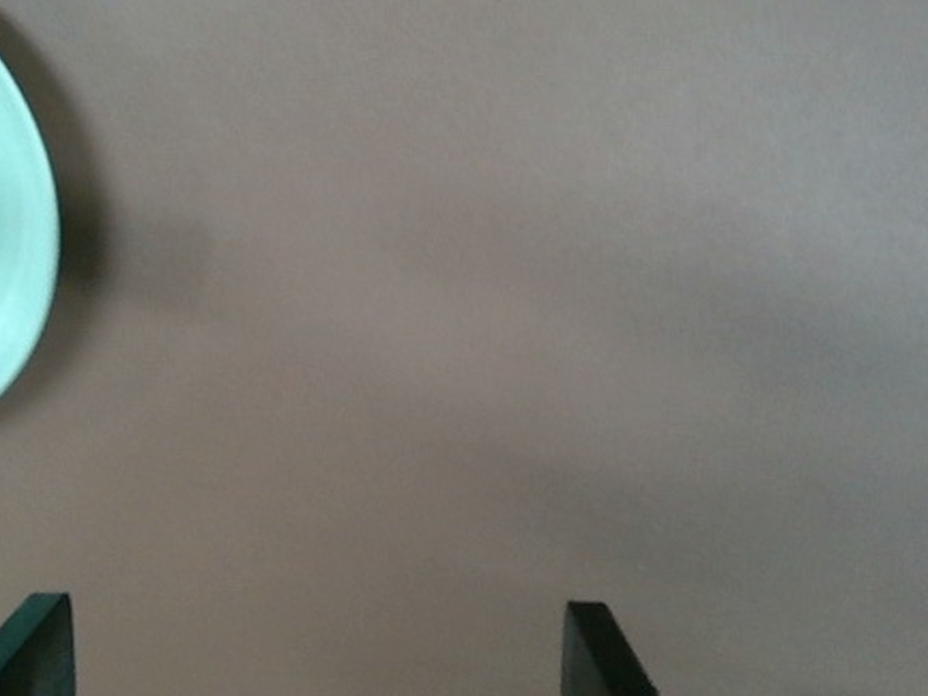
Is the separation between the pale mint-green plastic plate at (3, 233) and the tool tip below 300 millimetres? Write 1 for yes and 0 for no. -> 1
